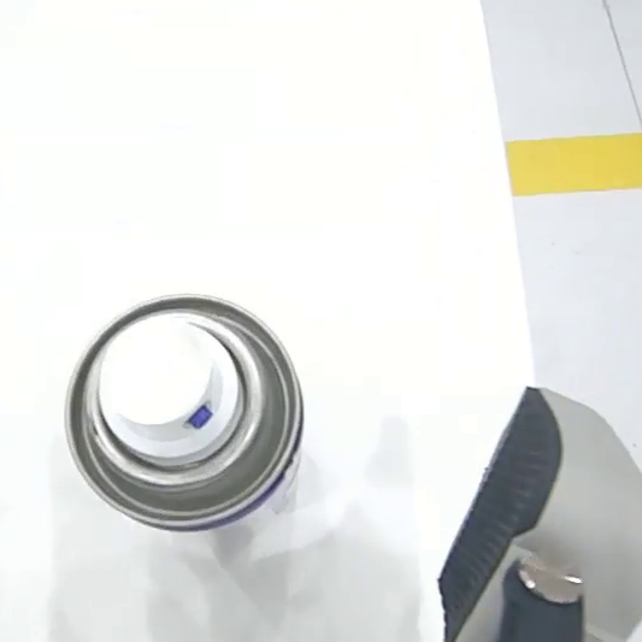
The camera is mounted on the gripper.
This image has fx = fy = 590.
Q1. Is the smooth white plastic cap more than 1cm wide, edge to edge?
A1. yes

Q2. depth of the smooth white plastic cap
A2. around 8.5cm

